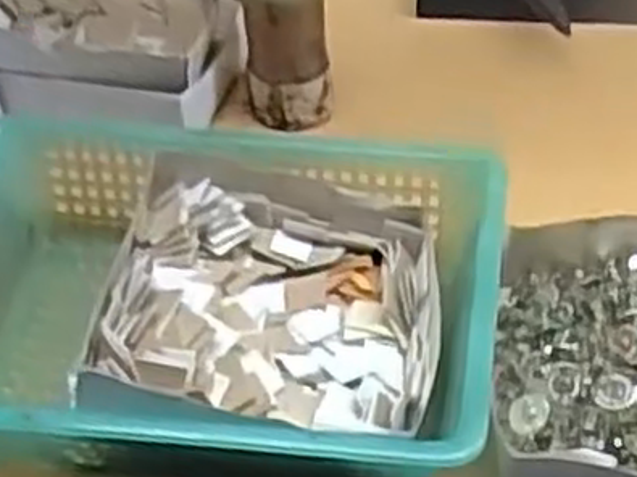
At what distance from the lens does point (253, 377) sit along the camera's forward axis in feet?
1.49

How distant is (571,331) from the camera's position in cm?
48.7

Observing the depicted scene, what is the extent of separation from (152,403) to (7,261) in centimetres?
14.4

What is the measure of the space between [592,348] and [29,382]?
0.819 feet

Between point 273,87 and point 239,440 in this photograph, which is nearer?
point 239,440

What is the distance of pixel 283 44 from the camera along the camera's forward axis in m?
0.59

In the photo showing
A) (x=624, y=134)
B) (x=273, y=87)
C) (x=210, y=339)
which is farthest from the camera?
(x=624, y=134)

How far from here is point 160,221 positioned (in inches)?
20.02

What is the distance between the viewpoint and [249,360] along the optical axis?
46.0 centimetres

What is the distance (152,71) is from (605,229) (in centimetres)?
23.9

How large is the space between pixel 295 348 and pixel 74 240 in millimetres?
148

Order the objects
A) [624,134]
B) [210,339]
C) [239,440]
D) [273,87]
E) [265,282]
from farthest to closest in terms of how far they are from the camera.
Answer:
[624,134], [273,87], [265,282], [210,339], [239,440]

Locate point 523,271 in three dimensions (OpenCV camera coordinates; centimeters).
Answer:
(9.7, 1.5, 52.9)

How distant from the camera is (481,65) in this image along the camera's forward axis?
0.68 m

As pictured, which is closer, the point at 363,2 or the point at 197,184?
the point at 197,184

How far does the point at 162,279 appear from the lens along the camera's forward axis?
482 mm

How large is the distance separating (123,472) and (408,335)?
0.13 meters

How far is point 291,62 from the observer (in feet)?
1.94

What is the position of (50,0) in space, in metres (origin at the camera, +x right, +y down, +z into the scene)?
(-0.138, -0.124, 0.618)

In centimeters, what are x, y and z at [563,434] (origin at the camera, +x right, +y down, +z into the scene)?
(10.0, 8.0, 45.4)

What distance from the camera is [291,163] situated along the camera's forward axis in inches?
20.77

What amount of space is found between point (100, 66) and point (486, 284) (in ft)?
0.81

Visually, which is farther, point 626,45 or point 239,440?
point 626,45
